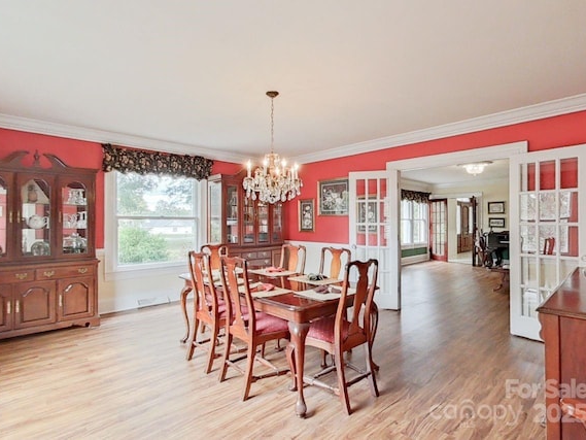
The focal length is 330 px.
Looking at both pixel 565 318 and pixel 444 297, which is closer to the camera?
pixel 565 318

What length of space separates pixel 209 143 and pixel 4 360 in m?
3.65

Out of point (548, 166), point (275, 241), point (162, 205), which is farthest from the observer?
point (275, 241)

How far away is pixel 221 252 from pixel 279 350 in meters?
1.54

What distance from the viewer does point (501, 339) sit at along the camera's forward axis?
3.77m

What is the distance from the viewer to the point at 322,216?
611cm

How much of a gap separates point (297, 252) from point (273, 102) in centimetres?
175

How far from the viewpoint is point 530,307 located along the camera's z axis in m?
3.80

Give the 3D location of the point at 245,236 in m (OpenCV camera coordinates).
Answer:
(-0.84, 0.29, 5.87)

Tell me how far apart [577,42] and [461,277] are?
6.33 meters

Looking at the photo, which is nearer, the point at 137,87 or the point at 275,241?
the point at 137,87

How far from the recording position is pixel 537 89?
3241 mm

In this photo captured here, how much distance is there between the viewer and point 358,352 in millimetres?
3407

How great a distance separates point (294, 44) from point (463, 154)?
9.72ft

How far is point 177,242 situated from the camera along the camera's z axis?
5.49 meters

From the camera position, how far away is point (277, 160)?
3467mm

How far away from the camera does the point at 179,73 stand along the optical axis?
2778mm

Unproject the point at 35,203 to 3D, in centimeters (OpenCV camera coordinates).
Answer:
(-305, -20, 385)

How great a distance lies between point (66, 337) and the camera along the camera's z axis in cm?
375

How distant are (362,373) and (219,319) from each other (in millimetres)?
1320

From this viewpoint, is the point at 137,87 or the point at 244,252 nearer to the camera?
the point at 137,87

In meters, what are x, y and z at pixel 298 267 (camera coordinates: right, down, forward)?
(0.06, 0.60, 4.25)

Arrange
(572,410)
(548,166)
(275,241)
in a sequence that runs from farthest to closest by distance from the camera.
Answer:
(275,241) → (548,166) → (572,410)
